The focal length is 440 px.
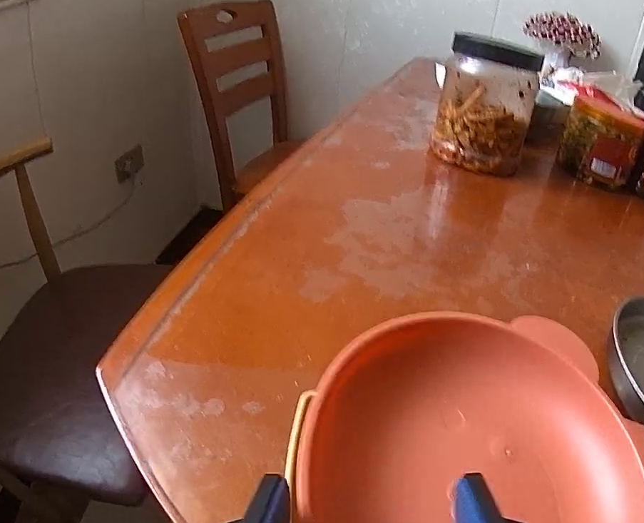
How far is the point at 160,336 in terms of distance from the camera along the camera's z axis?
0.728ft

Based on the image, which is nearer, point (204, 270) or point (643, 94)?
point (204, 270)

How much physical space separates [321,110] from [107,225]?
0.704 metres

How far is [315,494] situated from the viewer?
12.5cm

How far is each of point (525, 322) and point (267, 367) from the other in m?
0.126

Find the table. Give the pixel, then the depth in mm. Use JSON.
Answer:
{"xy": [267, 272], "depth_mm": 268}

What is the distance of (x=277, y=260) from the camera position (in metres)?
0.278

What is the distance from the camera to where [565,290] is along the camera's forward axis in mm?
271

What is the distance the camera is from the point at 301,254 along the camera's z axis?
28.5cm

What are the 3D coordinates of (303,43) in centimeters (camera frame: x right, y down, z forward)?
(-7.3, -66.7, 120.9)

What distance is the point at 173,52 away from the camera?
46.06 inches

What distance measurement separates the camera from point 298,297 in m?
0.249

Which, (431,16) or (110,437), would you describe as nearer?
(110,437)

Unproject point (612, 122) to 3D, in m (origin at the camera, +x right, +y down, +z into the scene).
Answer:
(0.315, -0.182, 0.405)

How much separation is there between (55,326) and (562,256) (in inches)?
29.26

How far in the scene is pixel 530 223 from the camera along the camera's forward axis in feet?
1.129

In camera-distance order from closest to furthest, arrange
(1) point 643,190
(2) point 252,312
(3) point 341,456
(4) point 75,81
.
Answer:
(3) point 341,456
(2) point 252,312
(1) point 643,190
(4) point 75,81

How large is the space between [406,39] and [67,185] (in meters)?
0.943
